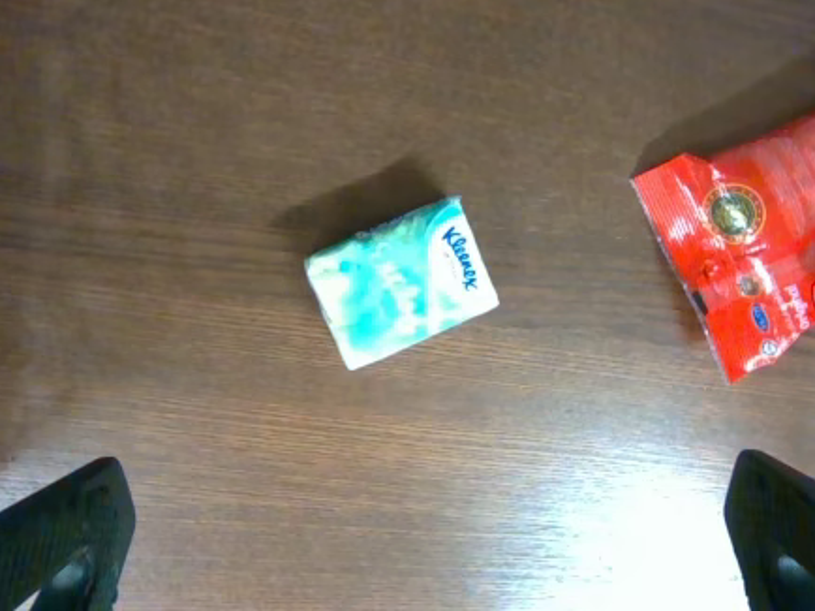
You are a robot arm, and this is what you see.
Does the packet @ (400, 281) measure less than 10 cm in width? (yes/no)
Yes.

right or left: where does the red snack bag @ (793, 222) have to go to get to the packet?
Left.

